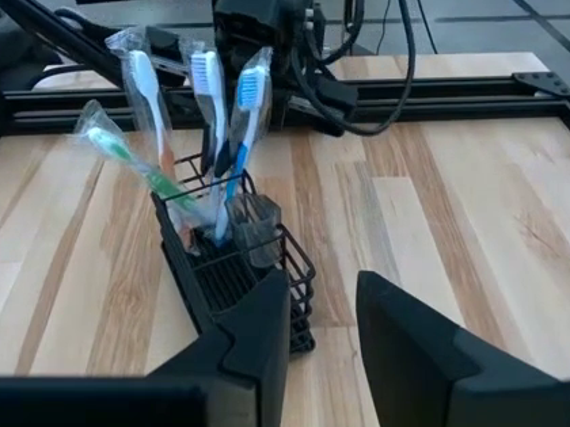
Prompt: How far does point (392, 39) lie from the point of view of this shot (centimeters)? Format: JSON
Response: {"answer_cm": 263.7}

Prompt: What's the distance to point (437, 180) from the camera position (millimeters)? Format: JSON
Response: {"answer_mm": 496}

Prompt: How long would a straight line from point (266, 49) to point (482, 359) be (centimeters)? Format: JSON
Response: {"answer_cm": 31.0}

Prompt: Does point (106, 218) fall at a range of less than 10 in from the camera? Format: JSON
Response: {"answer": false}

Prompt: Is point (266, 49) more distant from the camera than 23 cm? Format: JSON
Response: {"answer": true}

